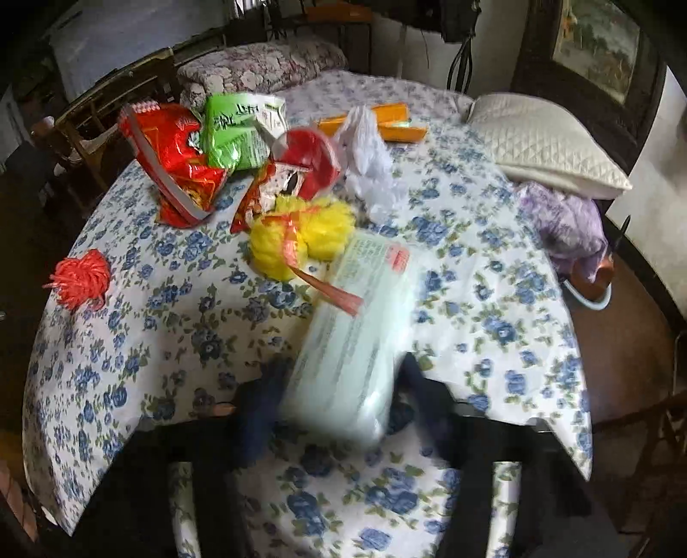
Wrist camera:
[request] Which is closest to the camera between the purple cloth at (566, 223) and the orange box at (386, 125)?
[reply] The orange box.
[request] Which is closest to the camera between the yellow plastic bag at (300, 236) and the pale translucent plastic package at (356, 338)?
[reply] The pale translucent plastic package.
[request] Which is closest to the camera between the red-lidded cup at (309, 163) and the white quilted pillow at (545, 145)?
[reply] The red-lidded cup.
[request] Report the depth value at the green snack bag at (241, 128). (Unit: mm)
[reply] 162 mm.
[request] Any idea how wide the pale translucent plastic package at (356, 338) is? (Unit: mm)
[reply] 44 mm.
